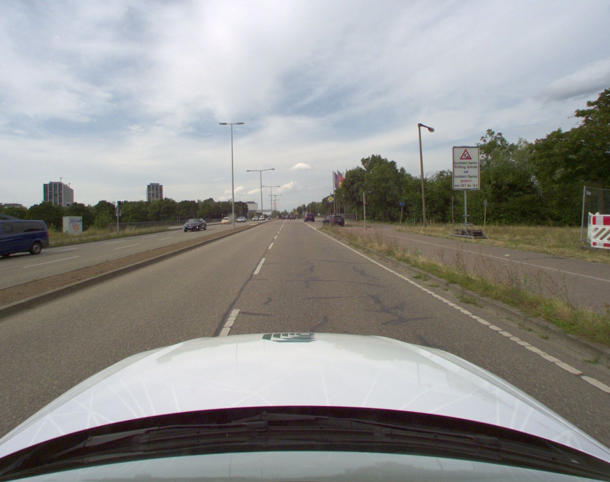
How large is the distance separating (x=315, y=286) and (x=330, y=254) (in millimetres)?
5493

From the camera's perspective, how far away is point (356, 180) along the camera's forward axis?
48.6 meters

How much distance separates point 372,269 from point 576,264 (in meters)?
4.66

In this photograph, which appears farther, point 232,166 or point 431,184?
point 431,184

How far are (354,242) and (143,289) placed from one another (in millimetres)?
10160

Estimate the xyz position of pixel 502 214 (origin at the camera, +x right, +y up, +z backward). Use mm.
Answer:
(19604, 2735, -33272)

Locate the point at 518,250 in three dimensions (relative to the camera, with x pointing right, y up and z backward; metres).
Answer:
(6.64, -0.26, -10.56)

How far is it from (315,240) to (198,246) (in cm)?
653

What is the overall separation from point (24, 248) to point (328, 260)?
15.8 m

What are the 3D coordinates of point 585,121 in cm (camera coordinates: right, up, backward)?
(2294, 979, -2716)

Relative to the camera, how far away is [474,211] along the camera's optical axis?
111ft

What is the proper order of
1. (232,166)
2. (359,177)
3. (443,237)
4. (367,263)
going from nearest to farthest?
(367,263) < (443,237) < (232,166) < (359,177)

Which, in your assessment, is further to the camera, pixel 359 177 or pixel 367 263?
pixel 359 177

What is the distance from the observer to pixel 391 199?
42.3 m

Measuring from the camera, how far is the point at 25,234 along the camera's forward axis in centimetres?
1537

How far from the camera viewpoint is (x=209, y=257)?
38.1 feet

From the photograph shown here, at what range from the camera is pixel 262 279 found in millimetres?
7501

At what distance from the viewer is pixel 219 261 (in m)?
10.6

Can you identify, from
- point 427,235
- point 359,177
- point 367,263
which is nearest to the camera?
point 367,263

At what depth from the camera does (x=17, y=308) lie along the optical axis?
4994 millimetres

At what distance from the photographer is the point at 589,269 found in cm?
750

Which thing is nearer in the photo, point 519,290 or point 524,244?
point 519,290

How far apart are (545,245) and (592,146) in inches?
717
